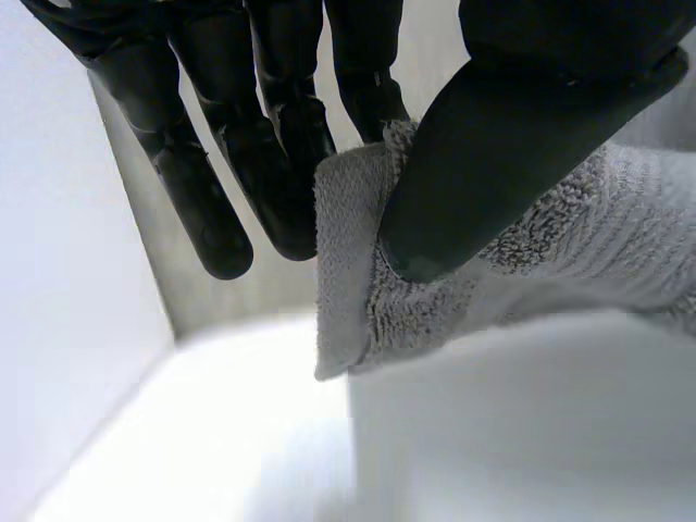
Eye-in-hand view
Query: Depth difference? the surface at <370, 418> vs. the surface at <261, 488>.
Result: 5.6 cm
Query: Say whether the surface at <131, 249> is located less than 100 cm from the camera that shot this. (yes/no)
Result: yes
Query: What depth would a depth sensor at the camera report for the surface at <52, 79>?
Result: 50.0 cm
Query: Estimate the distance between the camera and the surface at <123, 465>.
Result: 38.2 cm
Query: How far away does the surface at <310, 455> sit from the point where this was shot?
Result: 33.6 cm
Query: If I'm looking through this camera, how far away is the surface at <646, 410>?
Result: 30.5 cm
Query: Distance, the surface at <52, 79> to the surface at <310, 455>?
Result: 51.5 cm
